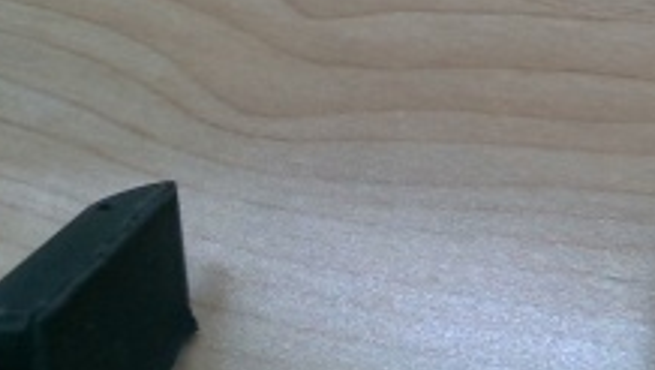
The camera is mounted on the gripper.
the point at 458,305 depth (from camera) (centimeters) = 10
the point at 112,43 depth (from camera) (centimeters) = 13
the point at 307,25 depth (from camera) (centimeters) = 13
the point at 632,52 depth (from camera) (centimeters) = 12
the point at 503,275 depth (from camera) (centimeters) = 10
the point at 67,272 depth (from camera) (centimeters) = 7
